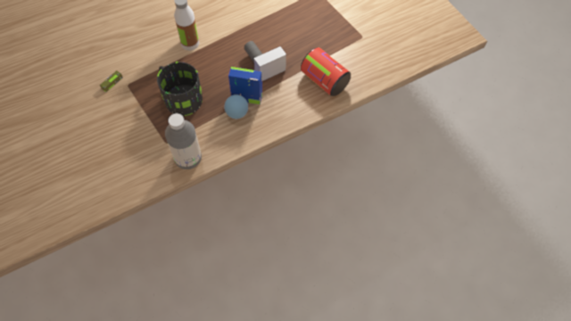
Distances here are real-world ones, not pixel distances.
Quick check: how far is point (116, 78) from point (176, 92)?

154mm.

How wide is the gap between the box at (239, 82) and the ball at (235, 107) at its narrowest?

8mm.

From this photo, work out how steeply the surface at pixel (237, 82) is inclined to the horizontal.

89°.

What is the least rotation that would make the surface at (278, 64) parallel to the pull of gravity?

0°.

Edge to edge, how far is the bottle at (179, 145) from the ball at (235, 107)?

104mm.

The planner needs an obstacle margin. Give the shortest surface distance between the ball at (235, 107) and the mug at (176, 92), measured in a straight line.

63mm.

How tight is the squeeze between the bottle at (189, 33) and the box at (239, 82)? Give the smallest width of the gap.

173mm.

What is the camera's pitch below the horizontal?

62°.

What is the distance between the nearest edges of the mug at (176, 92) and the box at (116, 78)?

108mm.

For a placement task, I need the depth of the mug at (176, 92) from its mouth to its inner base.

84mm.

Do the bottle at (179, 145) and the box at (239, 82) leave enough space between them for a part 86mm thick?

Yes.

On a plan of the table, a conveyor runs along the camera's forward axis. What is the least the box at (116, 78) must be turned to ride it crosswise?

54°.

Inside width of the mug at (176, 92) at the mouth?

92mm.

